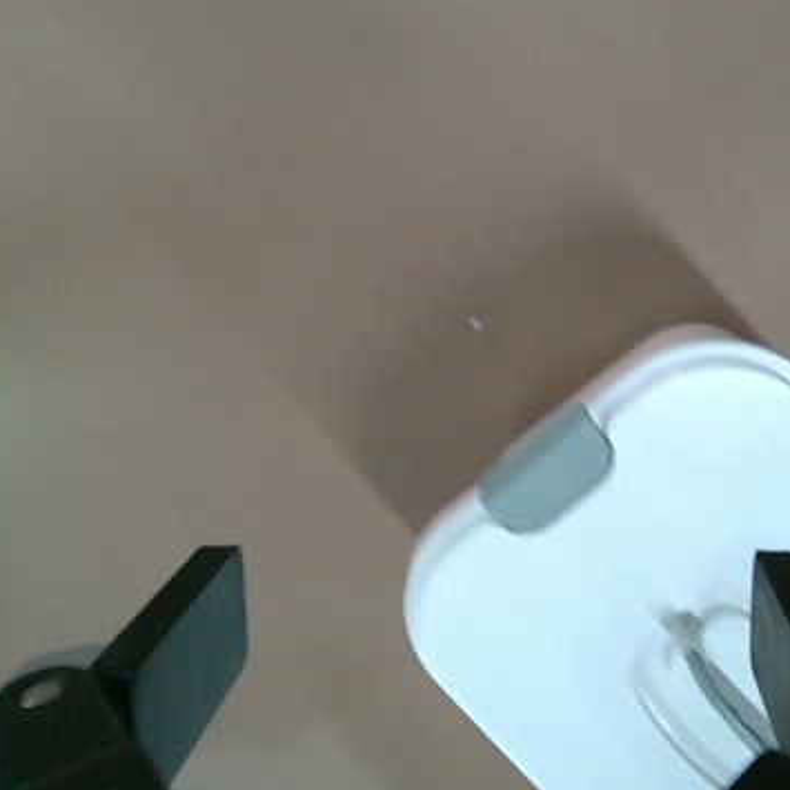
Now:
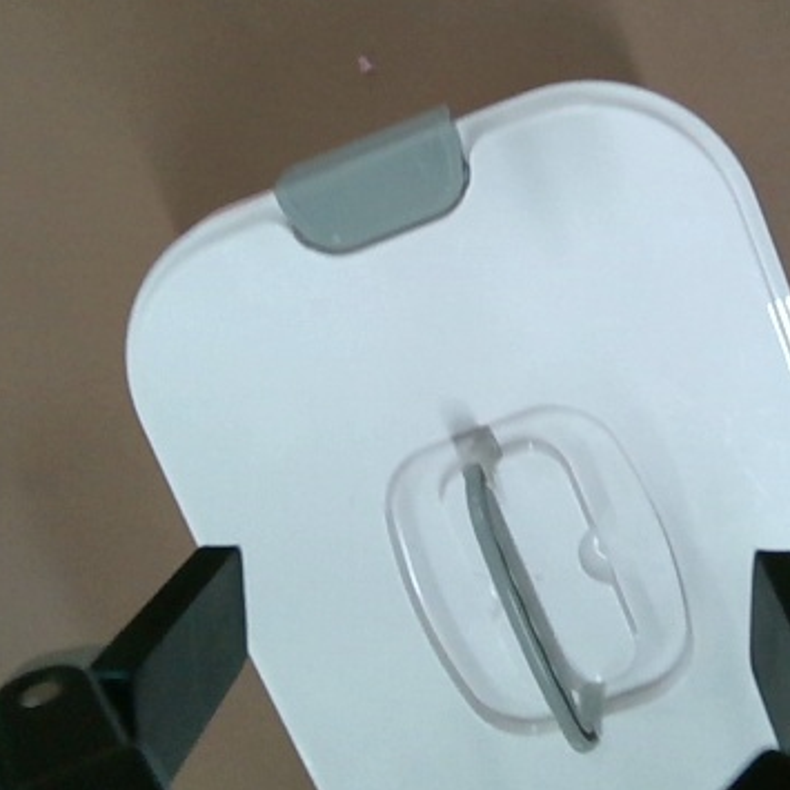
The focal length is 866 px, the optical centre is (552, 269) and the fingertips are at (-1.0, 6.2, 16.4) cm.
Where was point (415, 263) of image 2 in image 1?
[595, 518]
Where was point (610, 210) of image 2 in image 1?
[721, 436]
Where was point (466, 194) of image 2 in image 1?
[614, 460]
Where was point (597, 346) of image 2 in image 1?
[745, 530]
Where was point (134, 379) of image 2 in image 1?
[427, 658]
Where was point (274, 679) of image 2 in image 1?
out of view
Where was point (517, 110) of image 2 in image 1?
[631, 389]
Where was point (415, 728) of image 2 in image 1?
out of view
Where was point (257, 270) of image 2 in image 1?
[488, 560]
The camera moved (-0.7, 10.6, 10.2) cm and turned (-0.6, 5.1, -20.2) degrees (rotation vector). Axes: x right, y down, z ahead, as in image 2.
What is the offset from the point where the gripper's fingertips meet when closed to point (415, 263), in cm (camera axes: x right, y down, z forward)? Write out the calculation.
Match in image 1: (595, 518)
Lens distortion: small
With the camera's turn undone = (595, 518) rotated by (0.6, -5.1, 20.2) degrees = (432, 495)
Disparity in y = 495 − 263 = 232 px
Pixels from centre = 495 − 269 = 226 px
Depth = (focal length × move down − pixels from centre × move ahead) / disparity = (866 × 10.6 − 226 × 10.2) / 232 = (9179.6 − 2305.2) / 232 = 6874.4 / 232 = 29.6 cm
Right of the camera = (x − centre x) × depth / focal length = (415 − 552) × 29.6 / 866 = -4.7 cm
Down from the camera = (y − centre y) × depth / focal length = (263 − 269) × 29.6 / 866 = -0.2 cm
From the fingertips = (right, down, depth) − fingertips = (-4.7, -0.2, 29.6) − (-1.0, 6.2, 16.4) = (-3.7, -6.4, 13.2) cm
If I closed now, would that point be between the fingertips? no
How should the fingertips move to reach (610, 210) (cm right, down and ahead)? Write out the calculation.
Match in image 1: (721, 436)
Lens distortion: small
With the camera's turn undone = (721, 436) rotated by (0.6, -5.1, 20.2) degrees = (578, 459)
Disparity in y = 459 − 210 = 249 px
Pixels from centre = 459 − 269 = 190 px
Depth = (focal length × move down − pixels from centre × move ahead) / disparity = (866 × 10.6 − 190 × 10.2) / 249 = (9179.6 − 1938) / 249 = 7241.6 / 249 = 29.1 cm
Right of the camera = (x − centre x) × depth / focal length = (610 − 552) × 29.1 / 866 = 1.9 cm
Down from the camera = (y − centre y) × depth / focal length = (210 − 269) × 29.1 / 866 = -2.0 cm
From the fingertips = (right, down, depth) − fingertips = (1.9, -2.0, 29.1) − (-1.0, 6.2, 16.4) = (2.9, -8.2, 12.7) cm
If I closed now, would that point be between the fingertips? no
